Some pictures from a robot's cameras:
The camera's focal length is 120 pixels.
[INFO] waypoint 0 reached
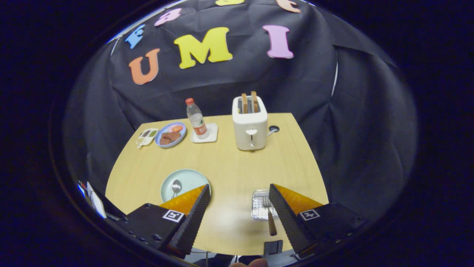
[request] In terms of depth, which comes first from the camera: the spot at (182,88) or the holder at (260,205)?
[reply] The holder at (260,205), it seems.
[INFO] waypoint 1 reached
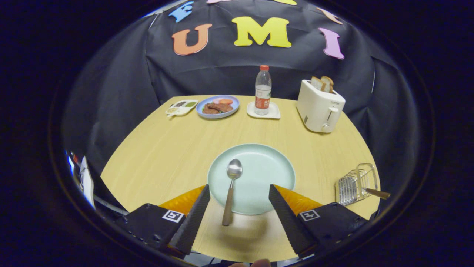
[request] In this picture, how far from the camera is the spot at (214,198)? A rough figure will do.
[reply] Looks like 21 cm.
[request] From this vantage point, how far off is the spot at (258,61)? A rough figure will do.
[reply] It's 57 cm away.
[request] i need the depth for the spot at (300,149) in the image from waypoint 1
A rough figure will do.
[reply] Looks like 34 cm.
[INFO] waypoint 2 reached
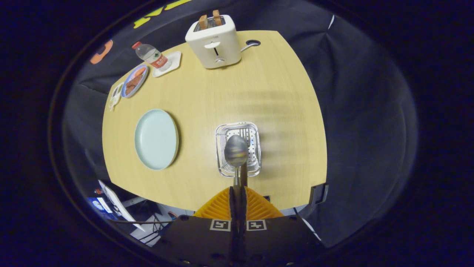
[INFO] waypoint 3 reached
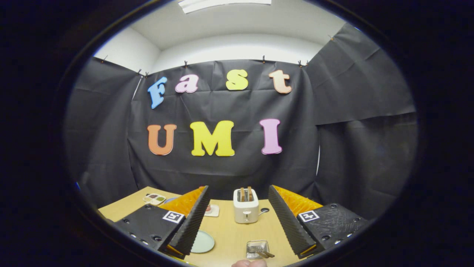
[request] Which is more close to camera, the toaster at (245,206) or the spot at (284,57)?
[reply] The toaster at (245,206), I think.
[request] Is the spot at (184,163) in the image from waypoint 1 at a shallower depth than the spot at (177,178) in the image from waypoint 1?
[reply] no
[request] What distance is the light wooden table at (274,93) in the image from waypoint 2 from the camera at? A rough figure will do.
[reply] The light wooden table at (274,93) in the image from waypoint 2 sits about 31 cm away.
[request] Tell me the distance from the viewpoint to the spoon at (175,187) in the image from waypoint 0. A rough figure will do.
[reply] Approximately 35 cm.
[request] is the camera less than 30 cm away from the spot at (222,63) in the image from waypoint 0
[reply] no
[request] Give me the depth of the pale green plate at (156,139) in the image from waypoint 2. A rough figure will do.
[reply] Around 32 cm.
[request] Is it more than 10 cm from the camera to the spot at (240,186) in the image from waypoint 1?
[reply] yes
